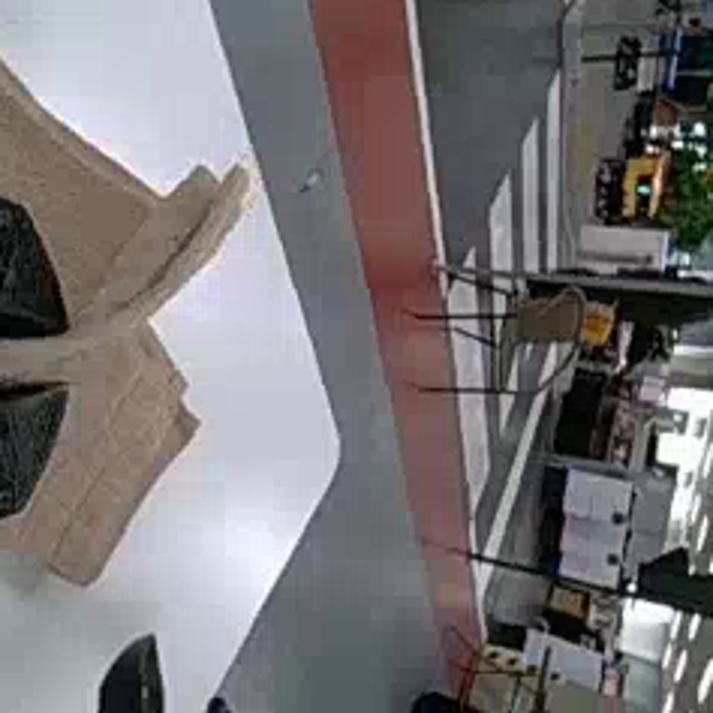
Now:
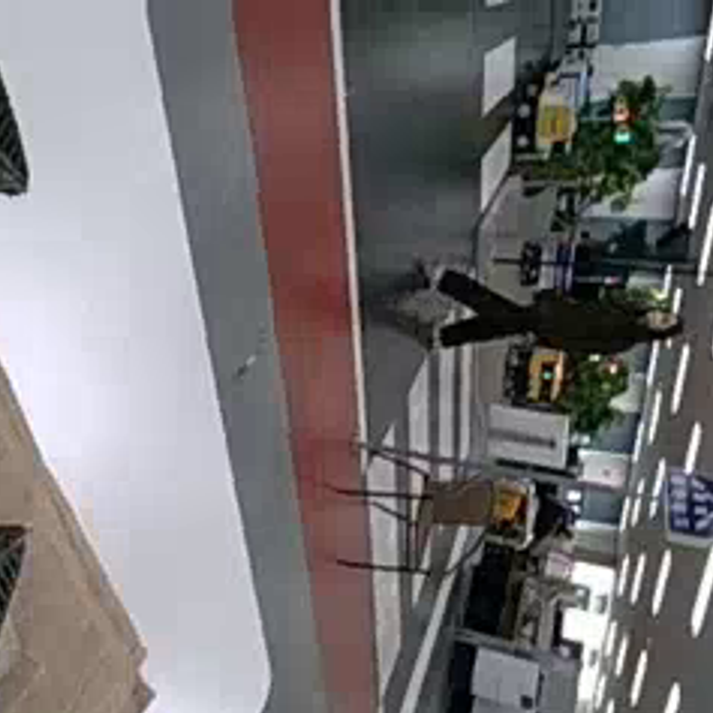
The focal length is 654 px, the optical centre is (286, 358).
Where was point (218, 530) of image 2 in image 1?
[262, 274]
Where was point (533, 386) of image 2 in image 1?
[629, 203]
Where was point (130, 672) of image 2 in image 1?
[172, 398]
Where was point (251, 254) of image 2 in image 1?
[303, 58]
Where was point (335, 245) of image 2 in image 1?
[398, 46]
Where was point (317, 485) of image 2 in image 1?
[395, 312]
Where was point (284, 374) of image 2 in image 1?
[351, 194]
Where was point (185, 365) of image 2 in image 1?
[196, 64]
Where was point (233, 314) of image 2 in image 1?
[289, 127]
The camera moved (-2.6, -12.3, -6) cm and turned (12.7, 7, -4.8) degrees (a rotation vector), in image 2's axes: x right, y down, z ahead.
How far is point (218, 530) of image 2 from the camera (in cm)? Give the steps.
In image 1: (262, 274)
Lens distortion: small
Corrected for the turn = (262, 274) rotated by (-12.7, -7, 4.8) degrees = (182, 414)
Disparity in y = 414 - 530 = -116 px
Pixels from centre = 414 - 358 = 56 px
Depth = (focal length * move down - pixels from centre * move ahead) / disparity = (654 * (-12.3) - 56 * (-6)) / (-116) = (-8044.2 - (-336)) / (-116) = -7708.2 / (-116) = 66.5 cm
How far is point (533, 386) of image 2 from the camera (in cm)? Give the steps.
In image 1: (629, 203)
Lens distortion: small
Corrected for the turn = (629, 203) rotated by (-12.7, -7, 4.8) degrees = (531, 379)
Disparity in y = 379 - 386 = -7 px, too small to triangulate
Depth by eye ~ 932.2 cm
